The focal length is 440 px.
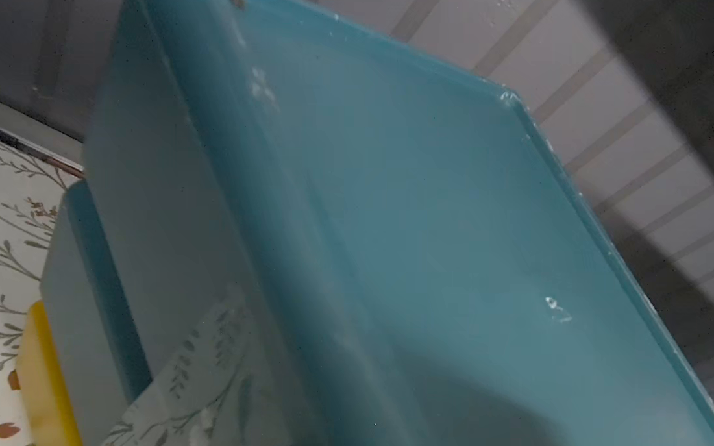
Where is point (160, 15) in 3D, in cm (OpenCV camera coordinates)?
(-4.1, -4.1, 10.3)

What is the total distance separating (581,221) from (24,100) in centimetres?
37.2

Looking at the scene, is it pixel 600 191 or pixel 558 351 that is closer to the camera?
pixel 558 351

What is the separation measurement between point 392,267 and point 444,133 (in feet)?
0.230

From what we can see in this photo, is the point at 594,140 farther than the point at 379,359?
Yes

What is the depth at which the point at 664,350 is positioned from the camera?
16.6 centimetres

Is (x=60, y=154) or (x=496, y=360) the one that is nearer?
(x=496, y=360)

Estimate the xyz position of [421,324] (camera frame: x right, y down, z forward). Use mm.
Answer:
(14, 20, 90)

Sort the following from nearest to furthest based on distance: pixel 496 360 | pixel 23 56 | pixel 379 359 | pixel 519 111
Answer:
pixel 379 359
pixel 496 360
pixel 519 111
pixel 23 56

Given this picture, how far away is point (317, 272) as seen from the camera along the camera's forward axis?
79 millimetres

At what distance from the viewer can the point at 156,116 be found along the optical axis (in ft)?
0.350

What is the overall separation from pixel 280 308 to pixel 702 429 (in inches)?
6.91

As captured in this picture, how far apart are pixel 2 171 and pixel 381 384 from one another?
318mm

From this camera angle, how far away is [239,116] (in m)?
0.092

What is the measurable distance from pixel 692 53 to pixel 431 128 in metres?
0.252

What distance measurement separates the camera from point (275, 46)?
11.3 centimetres

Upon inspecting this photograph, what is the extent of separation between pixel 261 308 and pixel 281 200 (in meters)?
0.019

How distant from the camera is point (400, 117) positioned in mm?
135

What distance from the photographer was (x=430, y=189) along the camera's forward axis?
0.122 m

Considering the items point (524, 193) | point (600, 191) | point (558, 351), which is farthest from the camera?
point (600, 191)

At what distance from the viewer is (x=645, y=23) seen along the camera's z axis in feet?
0.887

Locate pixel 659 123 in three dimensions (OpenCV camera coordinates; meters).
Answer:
(0.227, -0.070, 0.311)

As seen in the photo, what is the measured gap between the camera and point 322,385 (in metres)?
0.069
